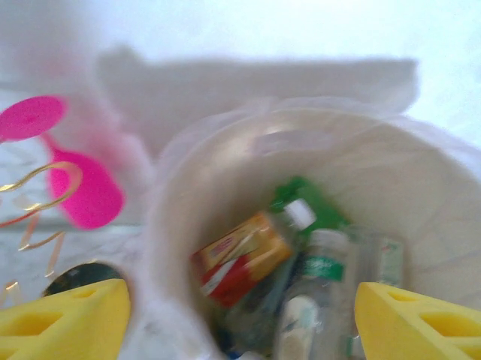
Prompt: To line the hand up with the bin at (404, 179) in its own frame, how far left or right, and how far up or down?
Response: right by 15.1 cm, down by 4.1 cm

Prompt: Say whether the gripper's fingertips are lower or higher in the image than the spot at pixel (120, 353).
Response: higher

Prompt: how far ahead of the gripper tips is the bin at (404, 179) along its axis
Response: 18.3 cm

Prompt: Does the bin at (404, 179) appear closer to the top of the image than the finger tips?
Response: yes

